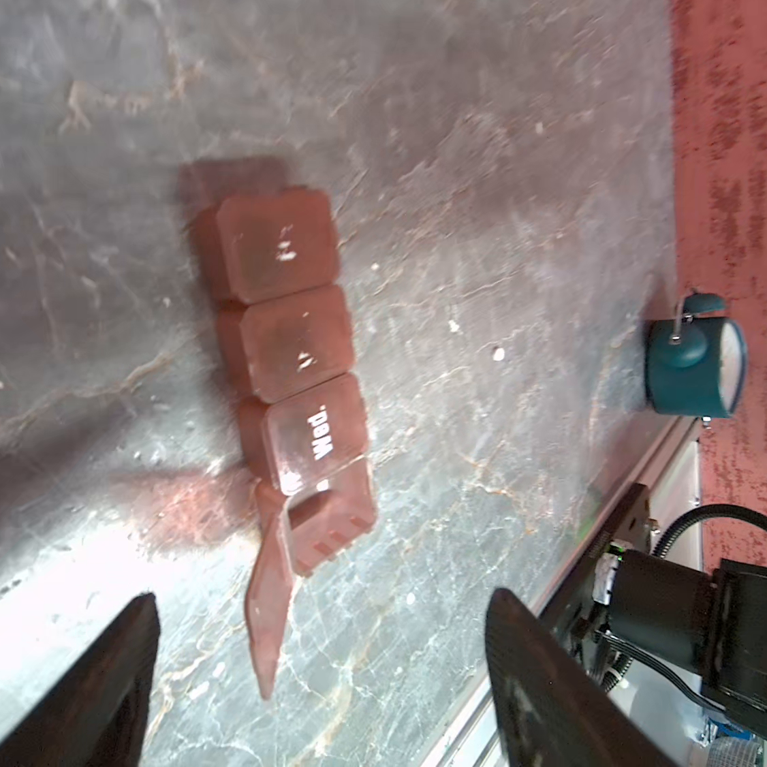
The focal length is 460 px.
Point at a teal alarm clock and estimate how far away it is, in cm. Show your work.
Location: (697, 356)
Opposite edges: (694, 415), (699, 293)
Size in pixels = √((699 − 694)² + (415 − 293)²) = 122 px
Physical size ≈ 10.0 cm
Distance from the camera = focal length × physical size ÷ size in pixels = 460 × 10.0 ÷ 122 = 37.7 cm
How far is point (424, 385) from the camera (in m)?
0.220
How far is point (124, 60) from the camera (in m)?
0.128
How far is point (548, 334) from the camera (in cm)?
30.0
